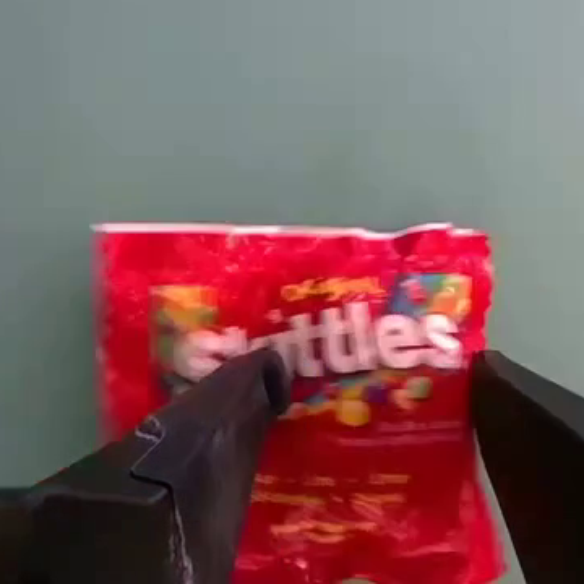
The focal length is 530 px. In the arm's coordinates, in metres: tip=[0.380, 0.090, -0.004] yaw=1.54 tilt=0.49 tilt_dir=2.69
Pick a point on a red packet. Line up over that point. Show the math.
Red packet: pixel (296, 351)
Where the gripper would land: (379, 384)
Gap right in the picture ≈ -0.019 m
Gap up in the picture ≈ 0.006 m
Picture right, in the arm's axes = (cos(yaw), sin(yaw)) = (cos(1.54), sin(1.54)) = (0.031, 1.000)
Picture up, in the arm's axes = (-sin(yaw), cos(yaw)) = (-1.000, 0.031)
Move = gap right · picture right + gap up · picture up = -0.019 · (0.031, 1.000) + 0.006 · (-1.000, 0.031) = (-0.007, -0.019) m
Goal = tip + move = (0.380, 0.090) + (-0.007, -0.019) = (0.373, 0.071) m
Distance to move = √((-0.007)² + (-0.019)²) = 0.02025 m
Lined up before the move (within 0.02 m)? 0.02025 ≥ 0.02, so no
